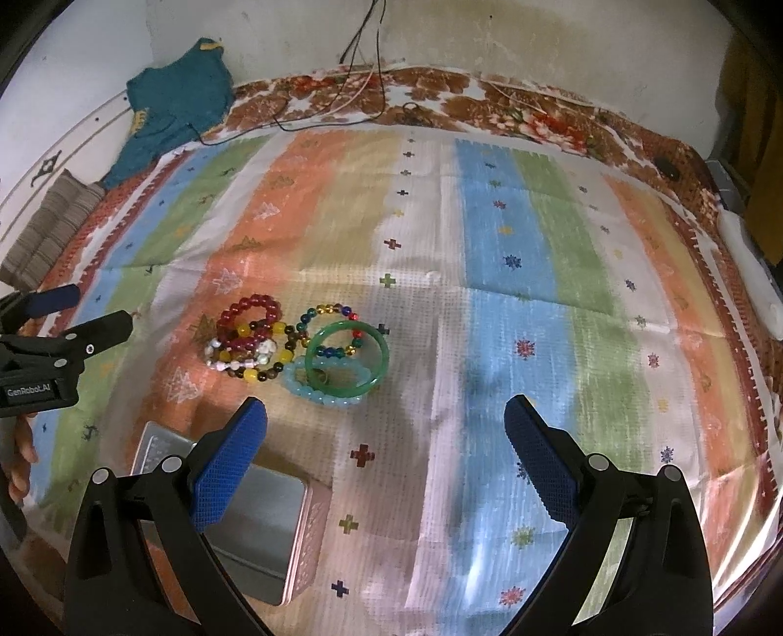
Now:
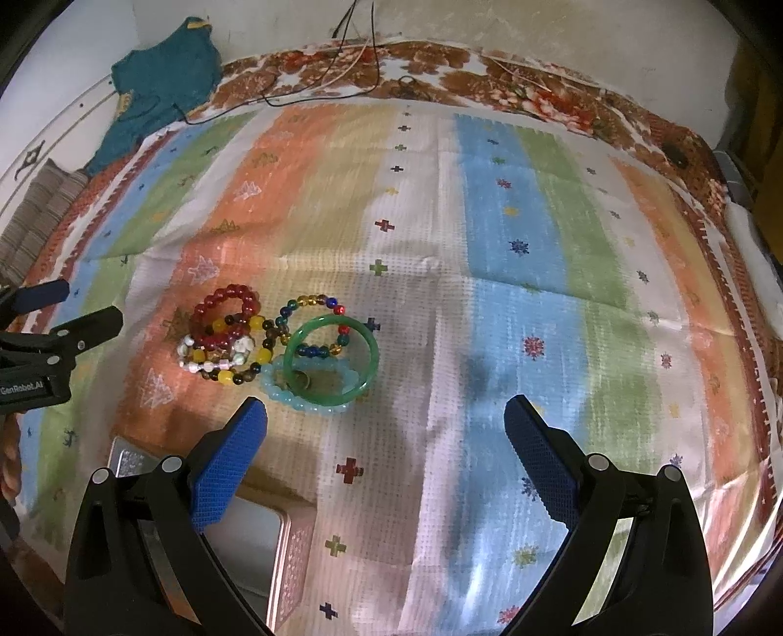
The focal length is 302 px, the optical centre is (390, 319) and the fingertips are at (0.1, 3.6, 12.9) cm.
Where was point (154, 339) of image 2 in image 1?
[181, 342]
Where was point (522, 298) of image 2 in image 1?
[514, 306]
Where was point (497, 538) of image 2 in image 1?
[496, 517]
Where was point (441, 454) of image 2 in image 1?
[443, 440]
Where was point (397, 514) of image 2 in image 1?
[404, 493]
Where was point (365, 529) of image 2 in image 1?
[376, 507]
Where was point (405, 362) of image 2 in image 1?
[412, 361]
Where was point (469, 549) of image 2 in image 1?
[470, 527]
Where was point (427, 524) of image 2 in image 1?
[432, 502]
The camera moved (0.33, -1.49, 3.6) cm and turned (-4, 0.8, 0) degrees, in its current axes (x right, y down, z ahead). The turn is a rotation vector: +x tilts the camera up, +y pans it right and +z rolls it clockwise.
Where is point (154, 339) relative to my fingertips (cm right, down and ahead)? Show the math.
Match in image 1: (181, 342)
Lens distortion: too large to triangulate
Depth: about 23.1 cm
Right of the camera: about -23.4 cm
Down from the camera: about 2.0 cm
Offset = (right, down, depth) - fingertips = (-23.4, 2.0, 23.1) - (0.1, 3.6, 12.9) = (-23.5, -1.6, 10.2) cm
Is that point where the fingertips would close? no
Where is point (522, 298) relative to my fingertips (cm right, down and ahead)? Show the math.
Match in image 1: (514, 306)
Lens distortion: small
Without the rotation = (514, 306) rotated by (4, -0.8, 0) degrees = (510, 285)
Shift in y = 285 - 298 = -13 px
Pixels from centre = 285 - 319 = -34 px
Depth = (focal length * move down - pixels from centre * move ahead) / shift = (302 * (-1.49) - (-34) * 3.6) / (-13) = (-449.98 - (-122.4)) / (-13) = -327.58 / (-13) = 25.2 cm
Right of the camera: about 11.8 cm
Down from the camera: about -1.9 cm
Offset = (right, down, depth) - fingertips = (11.8, -1.9, 25.2) - (0.1, 3.6, 12.9) = (11.7, -5.5, 12.3) cm
Is that point where the fingertips would close? no
